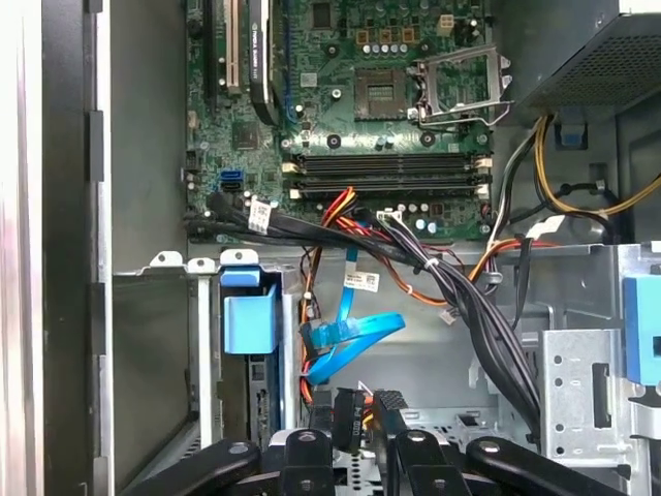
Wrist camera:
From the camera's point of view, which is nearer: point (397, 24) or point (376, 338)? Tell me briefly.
The nearer to the camera, of point (397, 24) and point (376, 338), is point (376, 338).
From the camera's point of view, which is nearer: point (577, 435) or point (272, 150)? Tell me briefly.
The nearer to the camera, of point (577, 435) and point (272, 150), is point (577, 435).
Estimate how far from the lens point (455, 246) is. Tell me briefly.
The range from the camera to point (455, 246) is 33.2 cm.
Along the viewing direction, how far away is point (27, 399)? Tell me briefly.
Point (27, 399) appears at a camera distance of 35.1 cm.
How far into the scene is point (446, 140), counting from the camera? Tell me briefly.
The z-distance from the camera to point (446, 140) is 32.7 cm.
